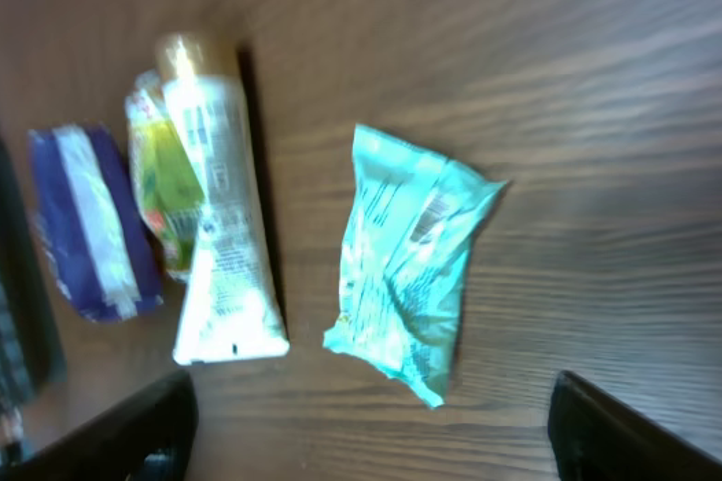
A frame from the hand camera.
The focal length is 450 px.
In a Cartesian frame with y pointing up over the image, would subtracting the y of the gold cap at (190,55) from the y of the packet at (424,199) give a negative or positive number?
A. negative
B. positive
A
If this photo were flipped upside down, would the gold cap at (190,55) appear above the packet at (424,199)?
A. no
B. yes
A
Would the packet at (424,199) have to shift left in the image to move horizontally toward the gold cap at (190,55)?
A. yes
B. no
A
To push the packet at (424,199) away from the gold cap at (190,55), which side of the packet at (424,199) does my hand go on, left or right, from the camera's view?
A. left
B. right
A
